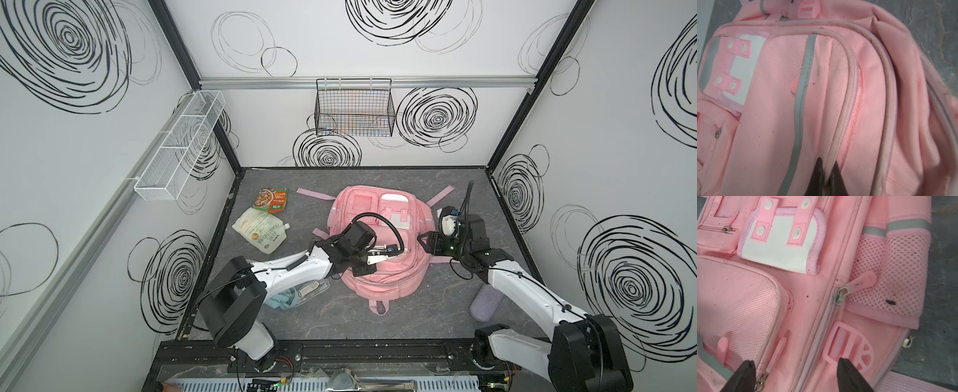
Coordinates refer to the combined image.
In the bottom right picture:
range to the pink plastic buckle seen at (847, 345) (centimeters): 15
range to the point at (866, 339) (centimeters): 15
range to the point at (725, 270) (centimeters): 18
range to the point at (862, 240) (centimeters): 17
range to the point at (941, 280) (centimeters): 19
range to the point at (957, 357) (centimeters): 18
